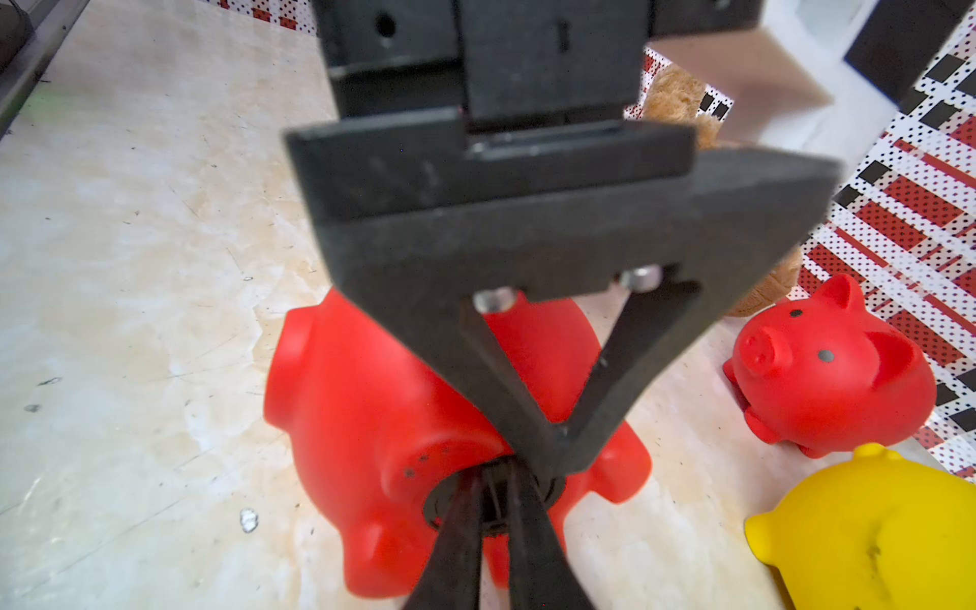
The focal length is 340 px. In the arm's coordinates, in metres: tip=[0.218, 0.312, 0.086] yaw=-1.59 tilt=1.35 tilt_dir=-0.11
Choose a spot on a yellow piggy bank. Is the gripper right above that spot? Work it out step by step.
Yellow piggy bank: at (865, 539)
Where the gripper would land: (492, 494)
Error right in the picture ≈ 0.187 m
Error up in the picture ≈ 0.014 m, ignoring height (the point only appears below the landing spot because of the viewpoint)
Picture right, in the arm's axes = (cos(yaw), sin(yaw)) = (cos(-1.59), sin(-1.59)) = (-0.019, -1.000)
Picture up, in the arm's axes = (-sin(yaw), cos(yaw)) = (1.000, -0.019)
Move = error right · picture right + error up · picture up = 0.187 · (-0.019, -1.000) + 0.014 · (1.000, -0.019) = (0.010, -0.187) m
Goal = tip + move = (0.218, 0.312) + (0.010, -0.187) = (0.228, 0.125) m
Length of the move = √(0.010² + (-0.187)²) = 0.187 m
Lined up (within 0.02 m)? 0.187 ≥ 0.02, so no
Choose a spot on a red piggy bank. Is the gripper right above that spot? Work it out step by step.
Red piggy bank: at (831, 379)
Where the gripper would land: (492, 494)
Error right in the picture ≈ 0.238 m
Error up in the picture ≈ 0.101 m
Picture right, in the arm's axes = (cos(yaw), sin(yaw)) = (cos(-1.59), sin(-1.59)) = (-0.019, -1.000)
Picture up, in the arm's axes = (-sin(yaw), cos(yaw)) = (1.000, -0.019)
Move = error right · picture right + error up · picture up = 0.238 · (-0.019, -1.000) + 0.101 · (1.000, -0.019) = (0.096, -0.240) m
Goal = tip + move = (0.218, 0.312) + (0.096, -0.240) = (0.314, 0.072) m
Length of the move = √(0.096² + (-0.240)²) = 0.258 m
Lined up (within 0.02 m)? 0.258 ≥ 0.02, so no
